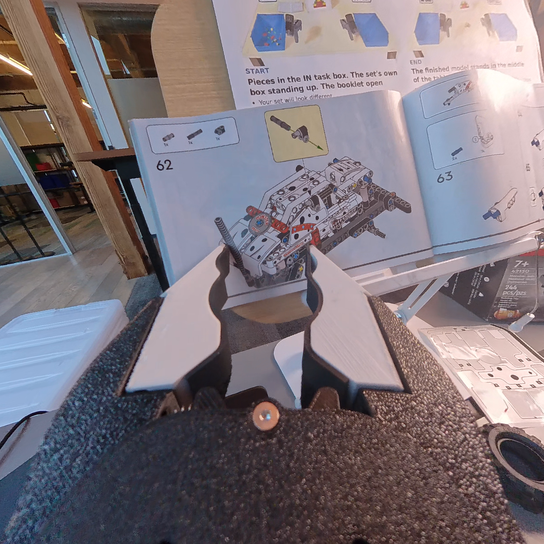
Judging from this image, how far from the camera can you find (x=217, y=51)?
0.150m

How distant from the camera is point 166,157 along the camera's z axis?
0.466 feet

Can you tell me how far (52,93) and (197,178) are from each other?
89.57 inches

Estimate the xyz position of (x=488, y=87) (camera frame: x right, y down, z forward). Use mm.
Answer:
(158, -135, 167)

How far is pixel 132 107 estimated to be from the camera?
9.036 feet

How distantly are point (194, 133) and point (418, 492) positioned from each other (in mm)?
180

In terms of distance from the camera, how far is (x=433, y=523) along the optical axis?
1.51 inches

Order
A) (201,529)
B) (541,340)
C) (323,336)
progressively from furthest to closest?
(541,340), (323,336), (201,529)

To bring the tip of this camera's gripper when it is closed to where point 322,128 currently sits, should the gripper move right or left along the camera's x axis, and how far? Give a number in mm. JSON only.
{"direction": "right", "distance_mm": 35}

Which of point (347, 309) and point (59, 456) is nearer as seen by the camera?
point (59, 456)

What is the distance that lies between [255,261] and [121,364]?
0.318 ft

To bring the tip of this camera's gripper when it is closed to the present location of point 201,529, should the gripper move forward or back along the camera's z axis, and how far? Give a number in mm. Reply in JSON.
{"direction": "back", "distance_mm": 115}

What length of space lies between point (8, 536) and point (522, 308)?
47.3 cm

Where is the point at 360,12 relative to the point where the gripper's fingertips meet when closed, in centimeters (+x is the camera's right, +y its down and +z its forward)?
(6.7, -18.1, 1.9)

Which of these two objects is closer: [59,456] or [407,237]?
[59,456]

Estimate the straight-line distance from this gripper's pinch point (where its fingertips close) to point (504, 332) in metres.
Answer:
0.353

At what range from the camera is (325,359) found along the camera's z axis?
69 millimetres

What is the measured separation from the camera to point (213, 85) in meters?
0.150

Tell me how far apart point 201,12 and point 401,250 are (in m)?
0.210

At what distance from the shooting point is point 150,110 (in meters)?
2.823

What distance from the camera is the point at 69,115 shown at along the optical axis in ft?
5.204

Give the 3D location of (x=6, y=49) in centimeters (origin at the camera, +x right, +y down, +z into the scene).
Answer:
(-376.4, -315.0, 323.1)

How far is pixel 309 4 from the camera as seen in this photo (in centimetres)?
16.3

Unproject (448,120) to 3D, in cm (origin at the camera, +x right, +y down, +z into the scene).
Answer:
(12.8, -10.9, 16.4)

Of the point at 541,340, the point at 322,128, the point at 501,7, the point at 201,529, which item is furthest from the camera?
the point at 541,340

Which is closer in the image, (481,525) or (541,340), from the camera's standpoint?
(481,525)

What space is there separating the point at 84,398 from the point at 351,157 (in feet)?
0.609
